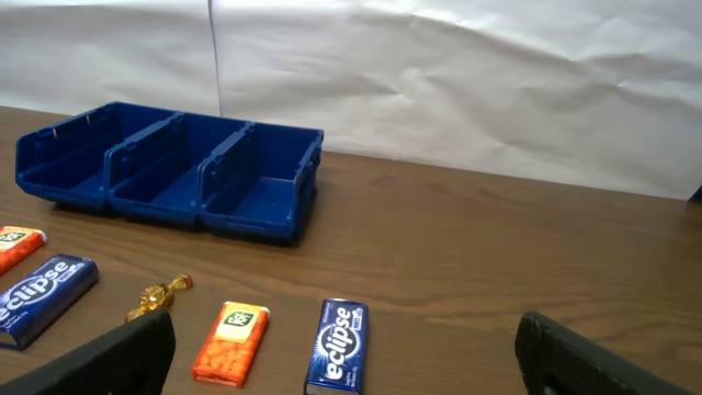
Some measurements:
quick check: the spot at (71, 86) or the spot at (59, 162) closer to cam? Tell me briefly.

Closer: the spot at (59, 162)

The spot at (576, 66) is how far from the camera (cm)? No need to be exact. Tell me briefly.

Estimated at 51 cm.

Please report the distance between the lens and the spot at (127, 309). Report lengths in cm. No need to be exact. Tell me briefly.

Estimated at 30 cm.

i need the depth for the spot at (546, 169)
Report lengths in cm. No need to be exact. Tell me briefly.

60 cm from the camera.

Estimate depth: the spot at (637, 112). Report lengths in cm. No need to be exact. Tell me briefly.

It's about 53 cm away.

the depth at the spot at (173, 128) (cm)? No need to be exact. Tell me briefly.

It's about 46 cm away.

